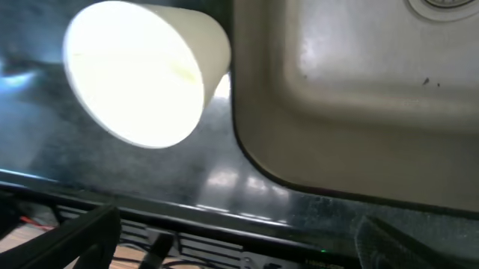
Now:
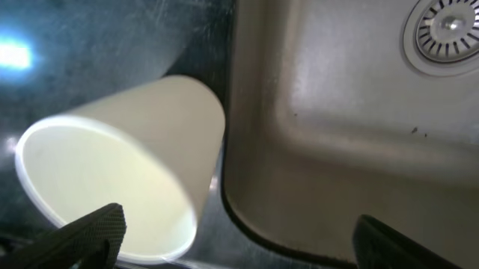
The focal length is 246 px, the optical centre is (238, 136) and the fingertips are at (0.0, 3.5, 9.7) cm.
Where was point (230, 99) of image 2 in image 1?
[235, 39]
